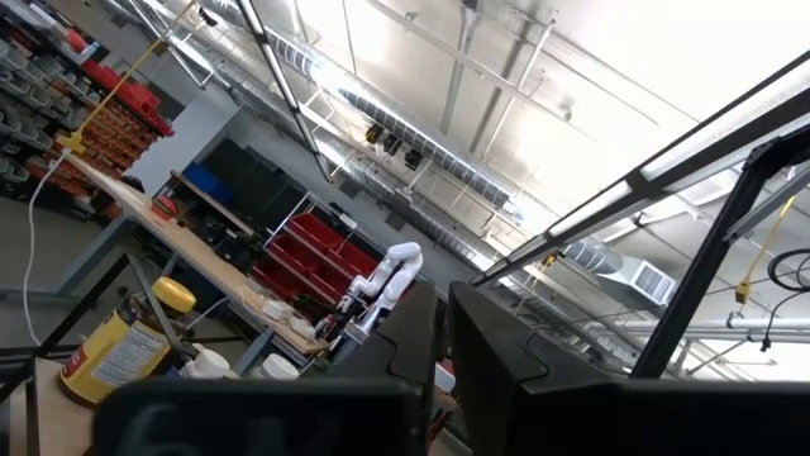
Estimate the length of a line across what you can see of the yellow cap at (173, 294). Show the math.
True span: about 4.6 cm
Edge pixels: (155, 284), (192, 305)
Span in pixels = sqrt((192 - 155)^2 + (305 - 284)^2) = 43 px
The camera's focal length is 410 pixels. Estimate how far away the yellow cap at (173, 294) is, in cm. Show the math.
Distance from the camera = focal length * true span / span in pixels = 410 * 4.6 / 43 = 43.9 cm
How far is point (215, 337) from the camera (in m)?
3.69
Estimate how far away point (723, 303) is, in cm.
304.3
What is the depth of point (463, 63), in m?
3.02
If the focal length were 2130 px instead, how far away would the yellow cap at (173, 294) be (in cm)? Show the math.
Distance from the camera = focal length * true span / span in pixels = 2130 * 4.6 / 43 = 227.9 cm
